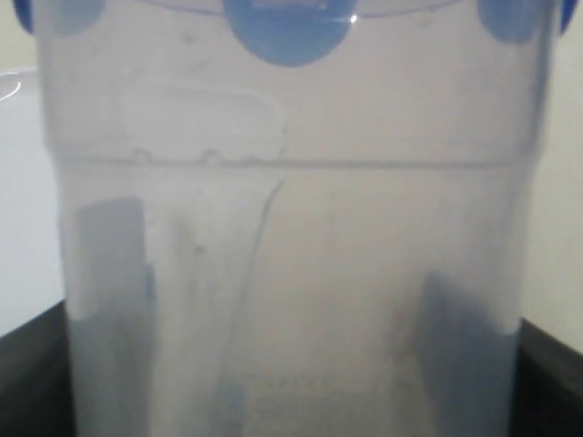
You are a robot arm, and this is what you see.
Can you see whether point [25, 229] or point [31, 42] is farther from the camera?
point [31, 42]
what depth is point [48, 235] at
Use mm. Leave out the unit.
225
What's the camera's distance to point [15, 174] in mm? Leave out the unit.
253
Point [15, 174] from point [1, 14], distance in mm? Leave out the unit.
215
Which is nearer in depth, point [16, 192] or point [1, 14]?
point [16, 192]
